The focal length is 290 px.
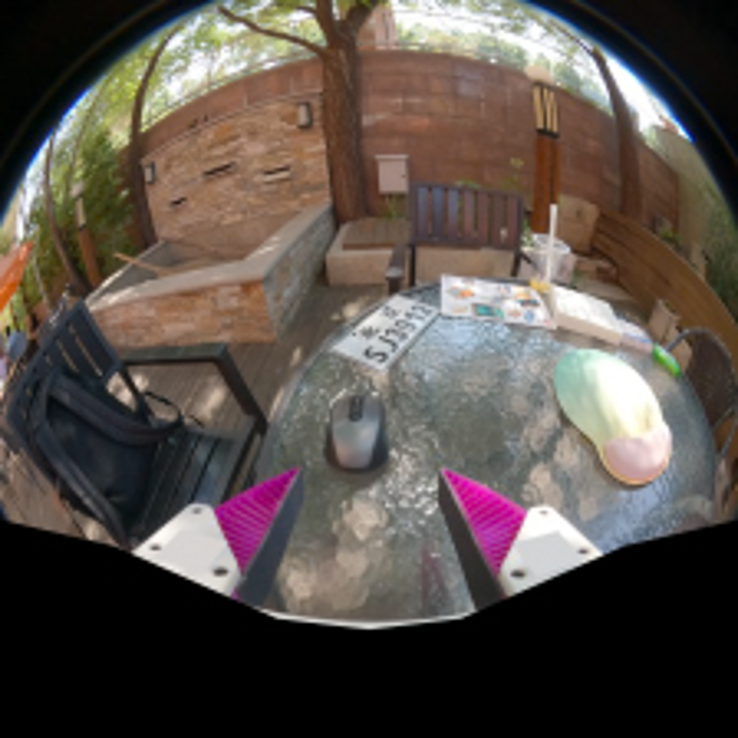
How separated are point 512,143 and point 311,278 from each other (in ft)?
9.031

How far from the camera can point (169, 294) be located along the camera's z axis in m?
1.468

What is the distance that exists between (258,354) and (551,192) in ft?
7.822

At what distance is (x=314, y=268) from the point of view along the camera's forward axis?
2.223 m

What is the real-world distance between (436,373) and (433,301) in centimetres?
18.3

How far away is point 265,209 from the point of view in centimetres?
276.3

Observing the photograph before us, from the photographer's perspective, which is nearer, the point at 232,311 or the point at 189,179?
the point at 232,311

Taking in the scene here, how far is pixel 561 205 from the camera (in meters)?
2.406

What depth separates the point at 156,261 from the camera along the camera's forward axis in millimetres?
2812

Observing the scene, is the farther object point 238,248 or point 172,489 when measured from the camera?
point 238,248

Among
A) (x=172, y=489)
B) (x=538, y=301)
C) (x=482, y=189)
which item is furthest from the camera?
(x=482, y=189)

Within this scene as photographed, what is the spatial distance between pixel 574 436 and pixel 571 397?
0.208 feet

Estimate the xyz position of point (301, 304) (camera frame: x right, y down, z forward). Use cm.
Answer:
(-48.4, -45.2, 198.4)

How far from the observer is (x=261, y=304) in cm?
149.1

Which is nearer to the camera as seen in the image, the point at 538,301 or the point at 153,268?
the point at 538,301

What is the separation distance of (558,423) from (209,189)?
12.535ft

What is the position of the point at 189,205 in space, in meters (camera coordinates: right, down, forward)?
(-2.286, -2.059, 2.662)

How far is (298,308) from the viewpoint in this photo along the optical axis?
1935 mm

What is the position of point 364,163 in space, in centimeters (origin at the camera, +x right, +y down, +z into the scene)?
(-6.0, -224.3, 256.8)

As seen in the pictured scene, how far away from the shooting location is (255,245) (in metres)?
3.037

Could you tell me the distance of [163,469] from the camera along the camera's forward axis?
1.874 feet

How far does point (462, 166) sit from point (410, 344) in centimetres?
317.5

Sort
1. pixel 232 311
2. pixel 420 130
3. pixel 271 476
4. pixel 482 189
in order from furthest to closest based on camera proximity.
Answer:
pixel 420 130 > pixel 232 311 > pixel 482 189 > pixel 271 476
